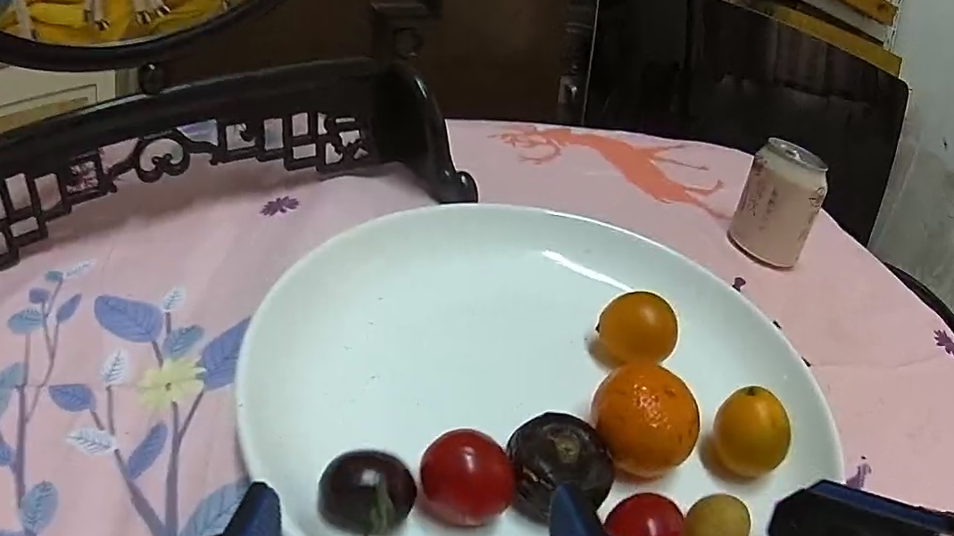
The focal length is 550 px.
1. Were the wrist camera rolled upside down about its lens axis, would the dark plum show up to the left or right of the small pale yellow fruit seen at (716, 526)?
right
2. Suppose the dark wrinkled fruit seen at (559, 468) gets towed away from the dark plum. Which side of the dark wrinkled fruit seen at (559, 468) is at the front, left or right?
right
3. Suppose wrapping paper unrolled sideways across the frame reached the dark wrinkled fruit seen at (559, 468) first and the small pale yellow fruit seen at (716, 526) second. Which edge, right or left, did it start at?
left
